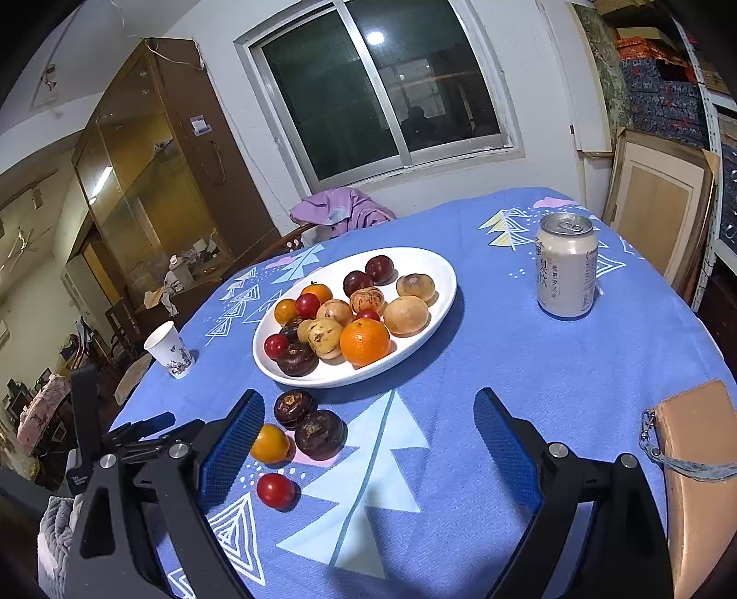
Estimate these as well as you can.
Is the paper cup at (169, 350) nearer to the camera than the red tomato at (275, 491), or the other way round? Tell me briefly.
Should be the red tomato.

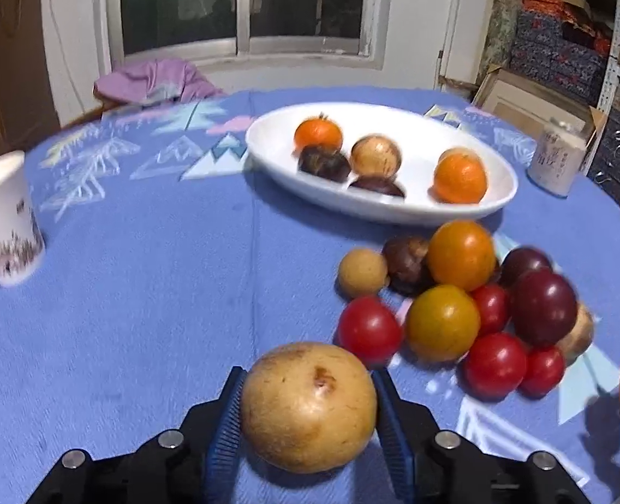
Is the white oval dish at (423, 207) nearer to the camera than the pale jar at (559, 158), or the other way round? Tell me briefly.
Should be the white oval dish.

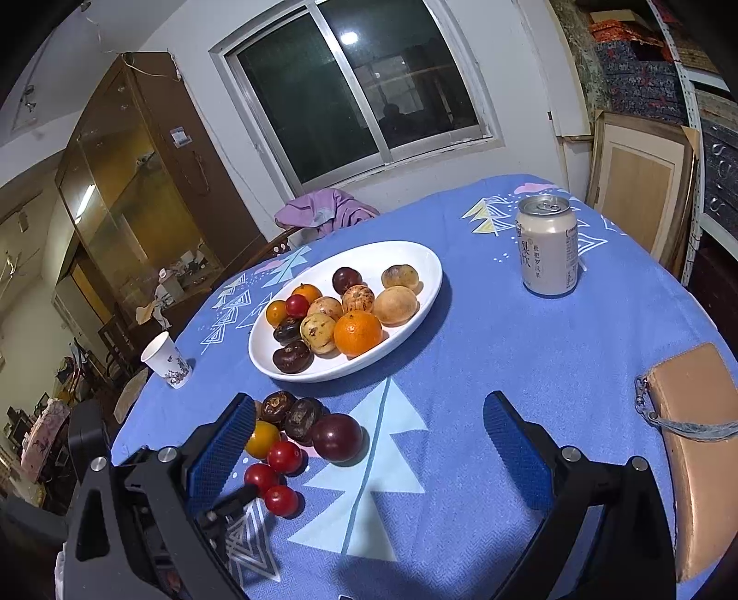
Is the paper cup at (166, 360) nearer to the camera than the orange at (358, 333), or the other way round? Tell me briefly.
Should be the orange.

